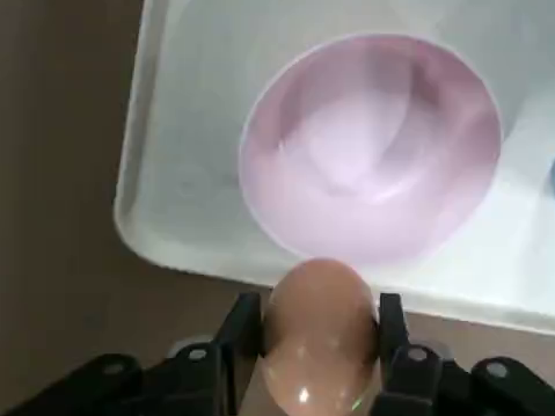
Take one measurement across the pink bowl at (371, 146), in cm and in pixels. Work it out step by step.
True size ≈ 13.4 cm
Opposite edges: (248, 121), (492, 177)
Apparent size = √((492 - 248)² + (177 - 121)²) = 250 px
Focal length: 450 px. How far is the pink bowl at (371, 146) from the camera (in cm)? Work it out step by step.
Distance from the camera = focal length × true size / apparent size = 450 × 13.4 / 250 = 24.1 cm
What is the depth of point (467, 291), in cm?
31.1
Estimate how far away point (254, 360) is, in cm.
13.7
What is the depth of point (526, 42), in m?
0.231
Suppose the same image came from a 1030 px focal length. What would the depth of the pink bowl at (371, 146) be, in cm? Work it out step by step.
Distance from the camera = focal length × true size / apparent size = 1030 × 13.4 / 250 = 55.2 cm
